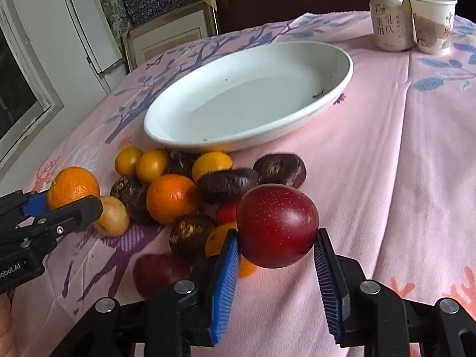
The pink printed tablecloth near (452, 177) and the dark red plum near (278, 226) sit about 15 cm from each other.
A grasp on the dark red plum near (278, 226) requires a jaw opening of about 4 cm.
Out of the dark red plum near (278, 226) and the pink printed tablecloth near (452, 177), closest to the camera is the dark red plum.
